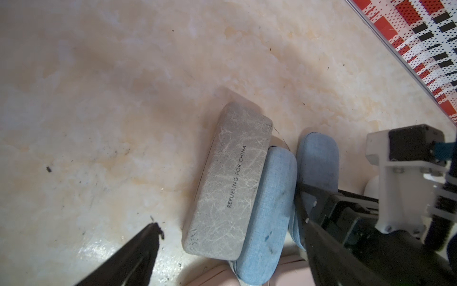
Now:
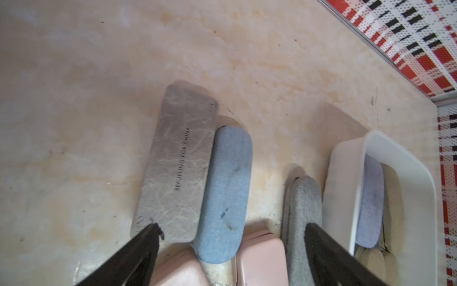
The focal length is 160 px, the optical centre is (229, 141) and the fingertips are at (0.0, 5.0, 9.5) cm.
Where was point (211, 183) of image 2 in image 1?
[259, 204]
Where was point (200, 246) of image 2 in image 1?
[242, 265]
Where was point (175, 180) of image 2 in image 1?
[228, 197]
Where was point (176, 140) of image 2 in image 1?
[233, 157]
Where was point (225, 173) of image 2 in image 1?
[273, 196]
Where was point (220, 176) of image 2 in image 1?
[268, 198]
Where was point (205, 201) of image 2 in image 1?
[251, 221]
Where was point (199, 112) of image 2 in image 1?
[255, 131]
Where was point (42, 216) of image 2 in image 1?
[103, 213]
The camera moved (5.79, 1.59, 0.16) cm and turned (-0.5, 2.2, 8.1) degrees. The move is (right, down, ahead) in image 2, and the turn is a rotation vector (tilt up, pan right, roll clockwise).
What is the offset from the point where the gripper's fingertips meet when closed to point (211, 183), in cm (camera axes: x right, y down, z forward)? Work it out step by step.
In image 1: (259, 204)
Lens distortion: small
Without the rotation = (259, 204) rotated by (0.5, -2.2, -8.1) degrees = (261, 198)
Parallax in x = 261 - 211 = 50 px
Pixels from centre = 261 - 229 = 32 px
Depth = (focal length * move right - pixels from centre * move ahead) / parallax = (160 * 5.79 - 32 * 0.16) / 50 = (926.4 - 5.12) / 50 = 921.28 / 50 = 18.4 cm
Right of the camera ≈ -2.0 cm
Down from the camera ≈ 4.5 cm
From the fingertips = (right, down, depth) - fingertips = (-2.0, 4.5, 18.4) - (0.0, 5.0, 9.5) = (-2.0, -0.5, 8.9) cm
If I closed now, would that point be between the fingertips? no
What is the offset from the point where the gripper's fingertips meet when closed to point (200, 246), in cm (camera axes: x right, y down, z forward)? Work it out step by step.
In image 1: (242, 265)
Lens distortion: small
Without the rotation = (242, 265) rotated by (0.5, -2.2, -8.1) degrees = (253, 260)
Parallax in x = 253 - 200 = 53 px
Pixels from centre = 253 - 229 = 24 px
Depth = (focal length * move right - pixels from centre * move ahead) / parallax = (160 * 5.79 - 24 * 0.16) / 53 = (926.4 - 3.84) / 53 = 922.56 / 53 = 17.4 cm
Right of the camera ≈ -3.2 cm
Down from the camera ≈ 10.6 cm
From the fingertips = (right, down, depth) - fingertips = (-3.2, 10.6, 17.4) - (0.0, 5.0, 9.5) = (-3.2, 5.6, 7.9) cm
If I closed now, would that point be between the fingertips? no
